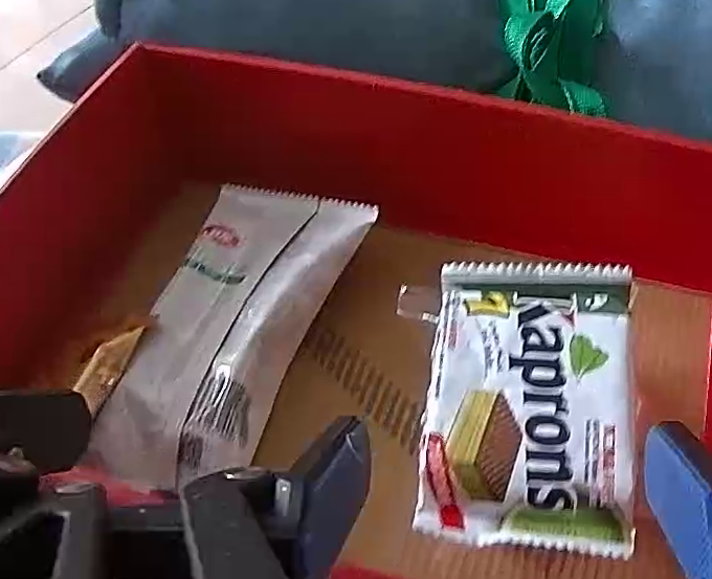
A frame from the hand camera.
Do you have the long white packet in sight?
Yep.
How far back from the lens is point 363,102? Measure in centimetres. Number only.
29.1
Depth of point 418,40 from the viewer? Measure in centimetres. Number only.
32.6
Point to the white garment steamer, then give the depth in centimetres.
White garment steamer not found.
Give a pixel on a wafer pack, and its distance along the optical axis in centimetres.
529,419, 20.1 centimetres
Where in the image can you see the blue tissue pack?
Not in the image.
